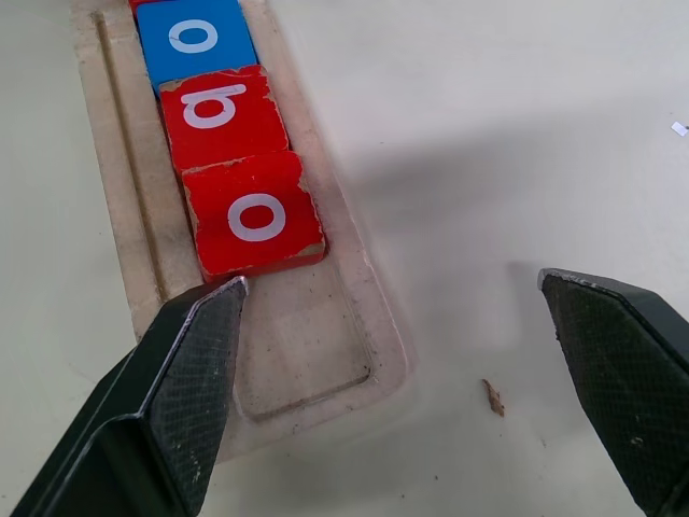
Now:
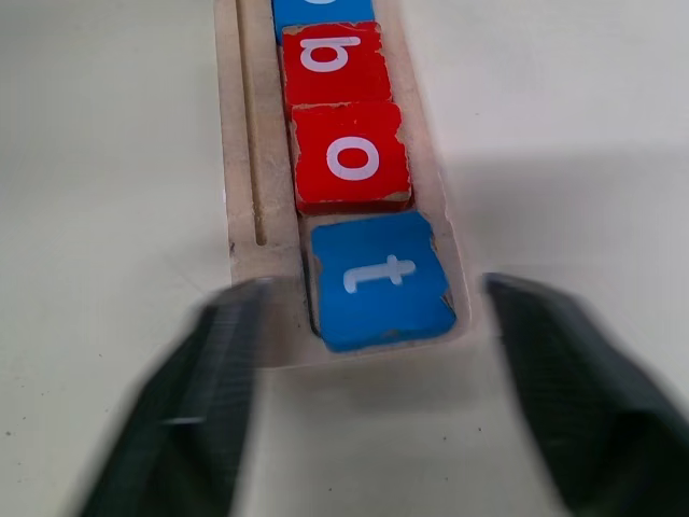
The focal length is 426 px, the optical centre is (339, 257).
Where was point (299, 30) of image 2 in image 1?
[178, 85]
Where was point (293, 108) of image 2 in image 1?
[183, 173]
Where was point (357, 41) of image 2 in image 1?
[243, 88]
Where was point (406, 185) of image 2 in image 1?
[318, 236]
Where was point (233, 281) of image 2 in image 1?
hidden
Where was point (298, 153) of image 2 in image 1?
[196, 222]
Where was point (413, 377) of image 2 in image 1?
[363, 441]
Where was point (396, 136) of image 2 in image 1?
[300, 185]
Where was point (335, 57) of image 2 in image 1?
[221, 110]
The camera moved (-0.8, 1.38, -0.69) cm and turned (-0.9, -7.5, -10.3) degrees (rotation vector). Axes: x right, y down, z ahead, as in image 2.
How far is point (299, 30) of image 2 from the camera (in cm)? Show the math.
Match in image 1: (178, 85)
Lens distortion: small
Corrected for the turn = (178, 85) rotated by (0.9, 7.5, 10.3) degrees = (270, 63)
Disparity in y = 63 - 30 = 33 px
Pixels from centre = 63 - 257 = -194 px
Depth = (focal length × move down - pixels from centre × move ahead) / disparity = (426 × 1.38 - (-194) × (-0.69)) / 33 = (587.88 - 133.86) / 33 = 454.02 / 33 = 13.8 cm
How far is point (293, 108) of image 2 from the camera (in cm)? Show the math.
Match in image 1: (183, 173)
Lens distortion: small
Corrected for the turn = (183, 173) rotated by (0.9, 7.5, 10.3) degrees = (260, 148)
Disparity in y = 148 - 108 = 40 px
Pixels from centre = 148 - 257 = -109 px
Depth = (focal length × move down - pixels from centre × move ahead) / disparity = (426 × 1.38 - (-109) × (-0.69)) / 40 = (587.88 - 75.21) / 40 = 512.67 / 40 = 12.8 cm
